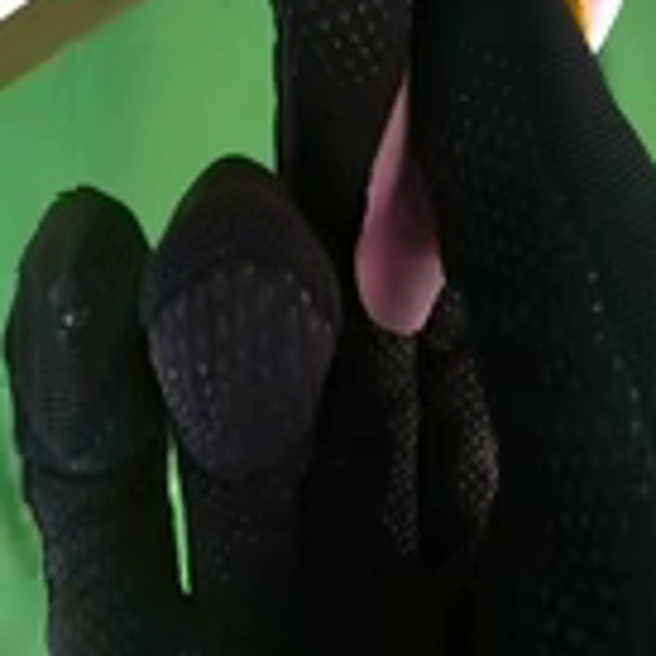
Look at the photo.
depth from camera for point <74, 64>
Measure in mm. A rough figure will do. Number only. 1072
Guess how far point <208, 131> is from the lens. Measure in mm. A rough figure will do. Number only. 1104
Camera-to-point <217, 102> range, in mm? A rough figure will do. Number only. 1104
How far is it from point <208, 131> over to point <117, 122>, in mm? A rough figure will do. Number only. 187
Check: point <117, 122> nearer than 740 millimetres to camera? Answer yes or no. No
What's the straight distance from point <21, 548> over to point <64, 136>, in mm? A rough figure will do. Number only. 498
What's the depth of point <74, 35> in this frame, in mm? A rough figure will do. Number only. 330
